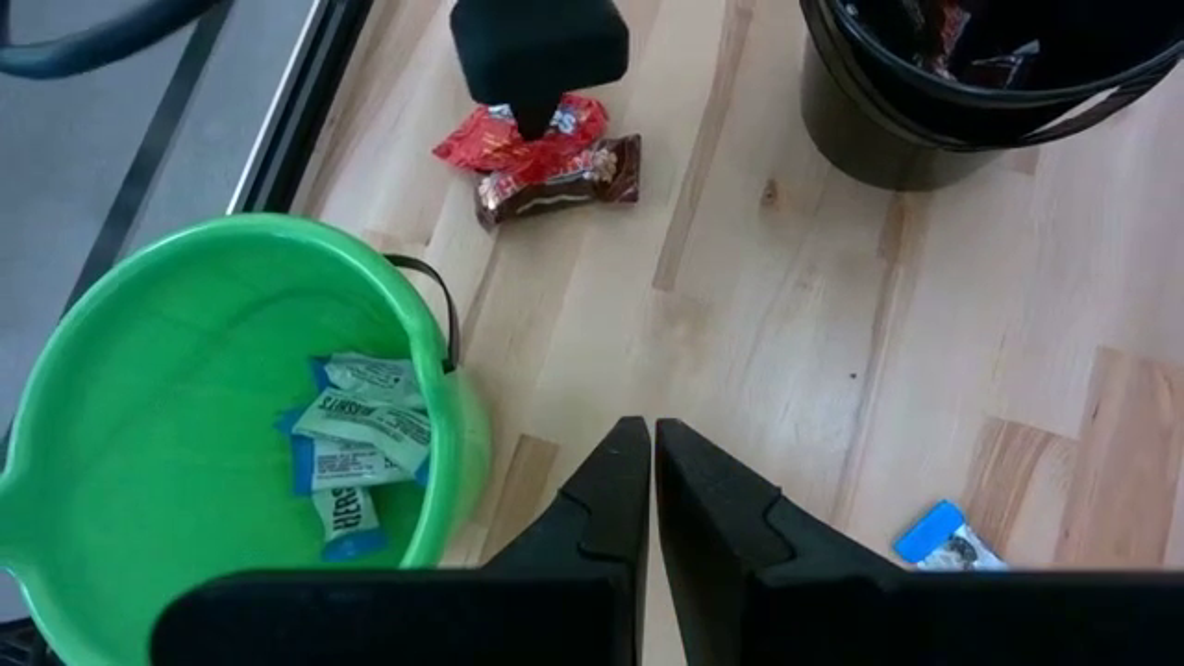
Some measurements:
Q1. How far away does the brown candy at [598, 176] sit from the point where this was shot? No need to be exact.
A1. It's about 32 centimetres away.

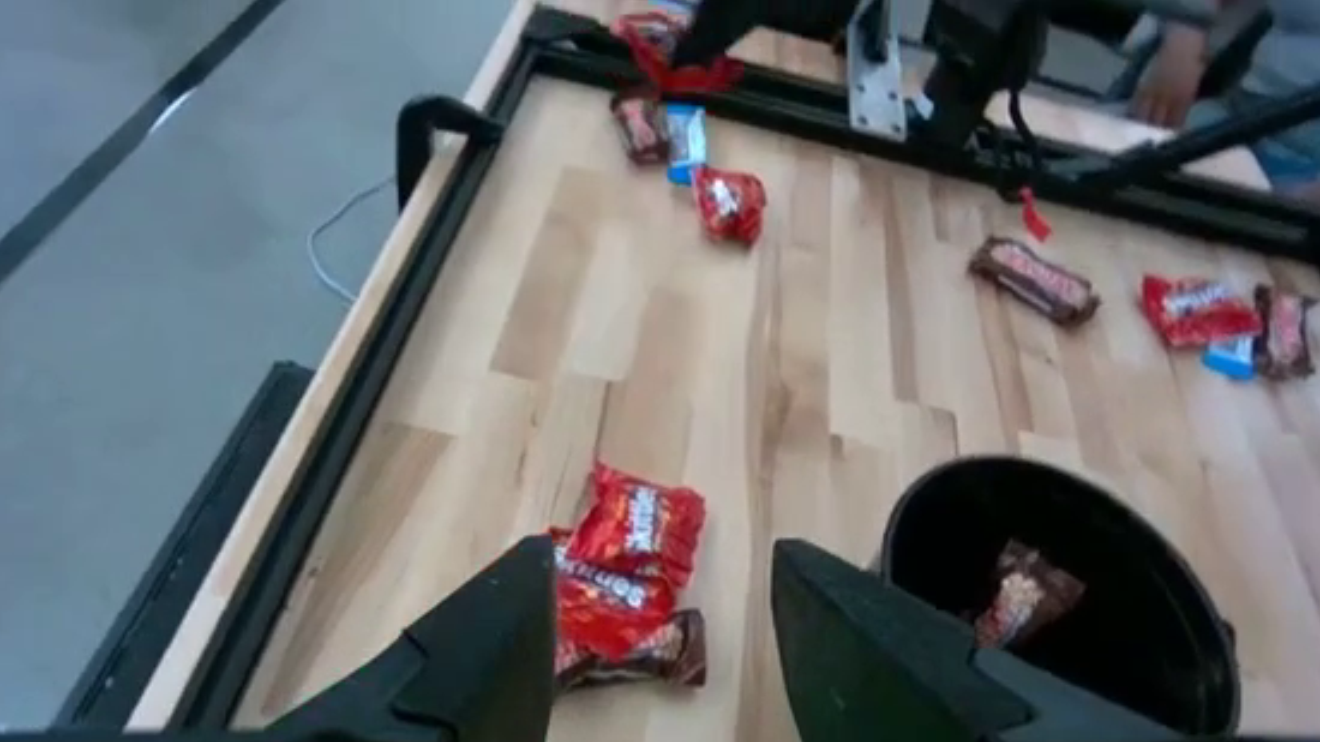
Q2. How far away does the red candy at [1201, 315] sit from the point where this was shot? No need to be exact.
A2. It's about 60 centimetres away.

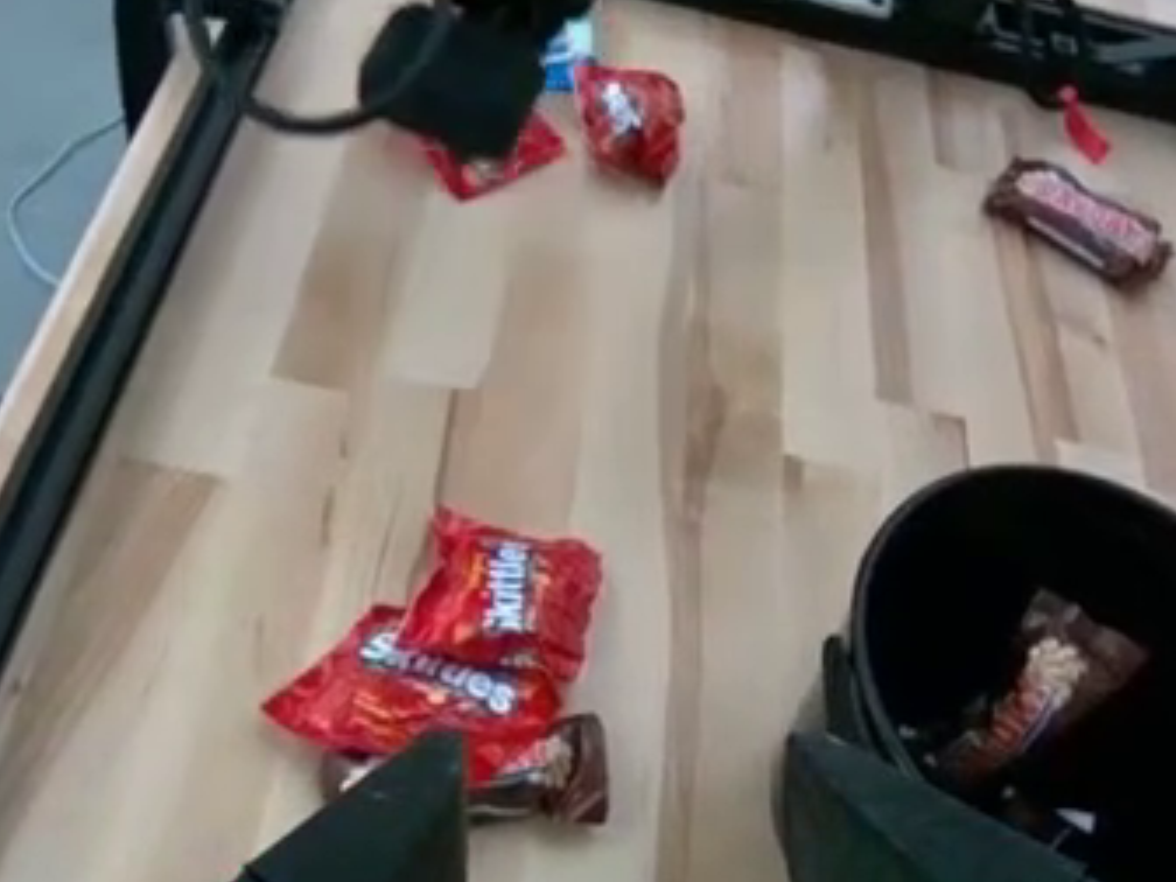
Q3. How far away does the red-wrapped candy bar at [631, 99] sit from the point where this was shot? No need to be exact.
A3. It's about 57 centimetres away.

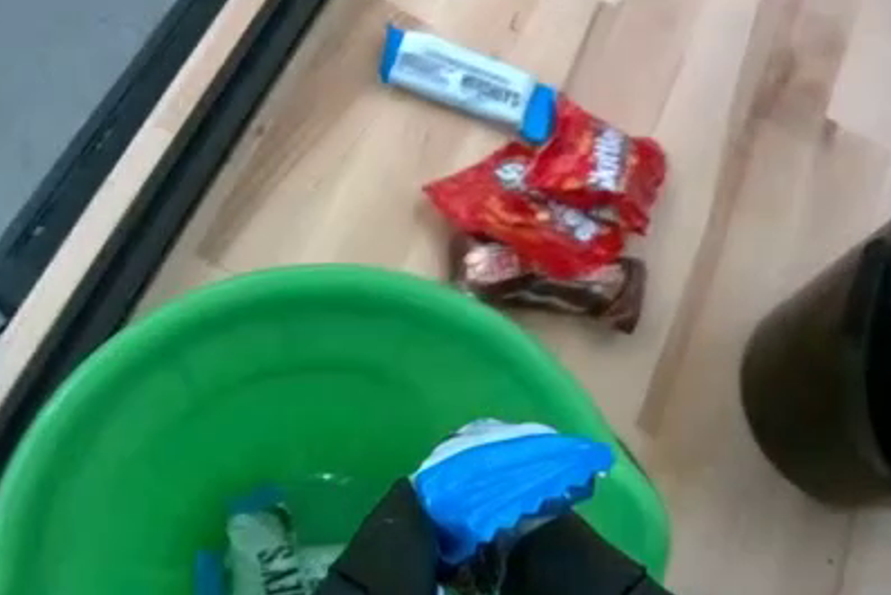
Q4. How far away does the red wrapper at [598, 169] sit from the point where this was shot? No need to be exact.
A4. It's about 35 centimetres away.

